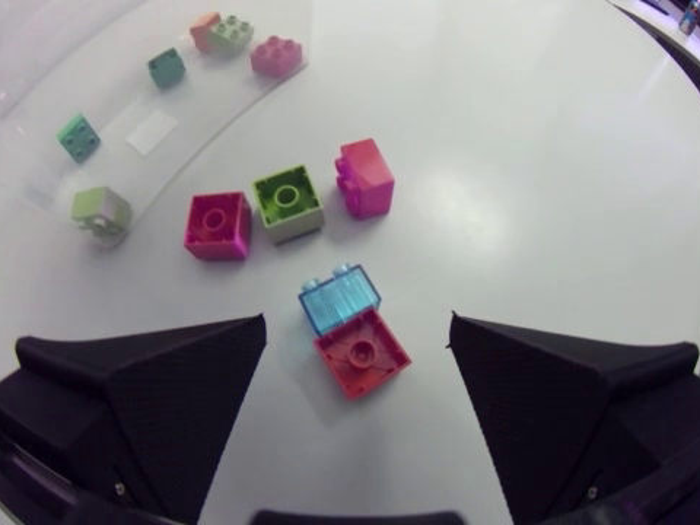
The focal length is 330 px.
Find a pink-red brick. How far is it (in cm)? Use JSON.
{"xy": [363, 178], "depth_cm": 16.7}
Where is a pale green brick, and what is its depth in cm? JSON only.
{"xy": [101, 215], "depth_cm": 15.7}
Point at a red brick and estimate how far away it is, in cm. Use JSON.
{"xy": [362, 358], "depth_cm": 14.3}
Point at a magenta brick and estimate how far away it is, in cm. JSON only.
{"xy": [216, 226], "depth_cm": 17.4}
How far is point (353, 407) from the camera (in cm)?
14.8
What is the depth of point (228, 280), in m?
0.17
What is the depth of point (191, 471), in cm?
5.5
